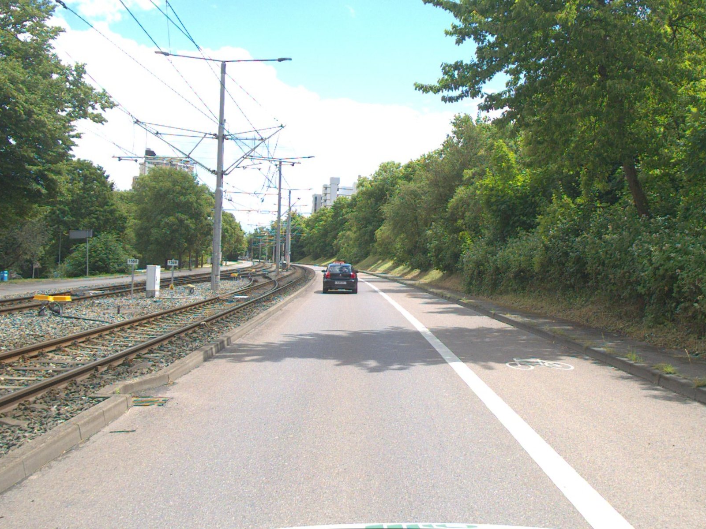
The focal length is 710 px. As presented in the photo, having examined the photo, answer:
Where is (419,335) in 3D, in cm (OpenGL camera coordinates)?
(141, -144, -1502)

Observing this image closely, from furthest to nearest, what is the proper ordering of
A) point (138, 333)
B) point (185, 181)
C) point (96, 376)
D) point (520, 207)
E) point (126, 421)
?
1. point (185, 181)
2. point (520, 207)
3. point (138, 333)
4. point (96, 376)
5. point (126, 421)

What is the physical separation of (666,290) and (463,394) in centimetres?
752

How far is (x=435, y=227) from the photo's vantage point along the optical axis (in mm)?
47119

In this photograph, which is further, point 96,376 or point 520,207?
point 520,207

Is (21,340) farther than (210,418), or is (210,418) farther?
(21,340)

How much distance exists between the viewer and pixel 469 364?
429 inches

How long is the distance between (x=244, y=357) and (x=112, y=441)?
5.28 meters

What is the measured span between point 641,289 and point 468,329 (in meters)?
4.26

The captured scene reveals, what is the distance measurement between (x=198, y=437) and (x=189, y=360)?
383 cm

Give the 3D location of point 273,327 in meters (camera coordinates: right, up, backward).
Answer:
(-1.84, -1.38, -16.53)

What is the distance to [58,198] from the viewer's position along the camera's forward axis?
116ft

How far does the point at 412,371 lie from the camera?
10217 millimetres

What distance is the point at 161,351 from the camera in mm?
12120

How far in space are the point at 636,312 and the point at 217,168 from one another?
78.7 ft

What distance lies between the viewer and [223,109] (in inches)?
1375

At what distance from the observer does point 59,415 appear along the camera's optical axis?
6.90 meters

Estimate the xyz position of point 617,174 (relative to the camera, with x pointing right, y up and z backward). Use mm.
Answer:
(7673, 2497, -20392)

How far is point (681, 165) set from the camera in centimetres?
1443

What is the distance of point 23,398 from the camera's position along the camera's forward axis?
7.62 metres

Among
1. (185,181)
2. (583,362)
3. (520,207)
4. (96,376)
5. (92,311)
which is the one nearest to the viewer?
(96,376)

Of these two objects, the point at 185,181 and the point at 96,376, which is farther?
the point at 185,181

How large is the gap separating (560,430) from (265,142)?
97.2ft
